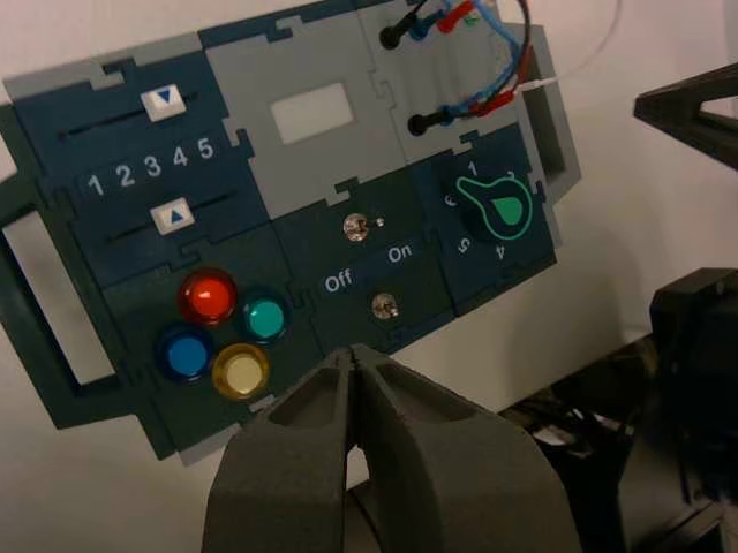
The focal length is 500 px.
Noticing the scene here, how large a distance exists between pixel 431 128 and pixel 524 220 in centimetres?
8.8

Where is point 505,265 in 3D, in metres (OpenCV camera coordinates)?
(0.097, -0.008, 0.369)

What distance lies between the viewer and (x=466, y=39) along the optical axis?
344 millimetres

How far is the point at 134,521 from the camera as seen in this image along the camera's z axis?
339 mm

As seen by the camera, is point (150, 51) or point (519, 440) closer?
point (519, 440)

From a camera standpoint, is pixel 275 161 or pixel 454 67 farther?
pixel 454 67

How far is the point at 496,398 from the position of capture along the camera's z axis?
485 mm

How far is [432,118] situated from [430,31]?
0.058m

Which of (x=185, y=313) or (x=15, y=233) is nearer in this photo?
(x=185, y=313)

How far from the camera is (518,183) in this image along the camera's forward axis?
34.4cm

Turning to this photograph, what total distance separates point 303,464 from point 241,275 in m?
0.217

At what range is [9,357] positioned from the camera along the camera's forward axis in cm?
29.8

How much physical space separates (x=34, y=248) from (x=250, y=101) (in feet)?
0.556

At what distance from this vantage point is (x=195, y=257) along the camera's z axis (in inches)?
10.50

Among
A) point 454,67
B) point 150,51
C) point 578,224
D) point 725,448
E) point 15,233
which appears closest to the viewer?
point 150,51

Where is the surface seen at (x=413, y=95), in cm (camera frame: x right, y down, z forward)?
(2.8, -11.7, 32.7)

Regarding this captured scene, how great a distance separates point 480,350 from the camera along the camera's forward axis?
1.550ft

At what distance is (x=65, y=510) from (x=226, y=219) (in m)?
0.235

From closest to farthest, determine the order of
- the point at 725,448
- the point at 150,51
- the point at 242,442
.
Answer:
the point at 242,442, the point at 150,51, the point at 725,448

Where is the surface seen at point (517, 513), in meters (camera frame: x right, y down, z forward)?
(0.020, 0.033, 0.071)

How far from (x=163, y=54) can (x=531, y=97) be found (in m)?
0.258

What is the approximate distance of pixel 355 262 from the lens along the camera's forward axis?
0.314 metres

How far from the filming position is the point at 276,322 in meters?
0.282
